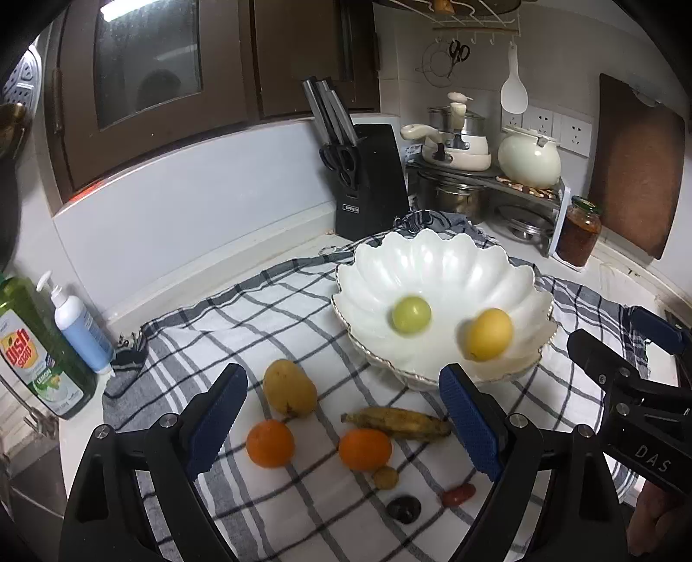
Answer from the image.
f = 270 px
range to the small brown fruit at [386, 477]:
0.185 m.
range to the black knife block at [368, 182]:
0.452 m.
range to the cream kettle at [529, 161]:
0.409 m.
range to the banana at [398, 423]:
0.220 m.
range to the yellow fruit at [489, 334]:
0.261 m.
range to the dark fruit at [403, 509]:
0.159 m.
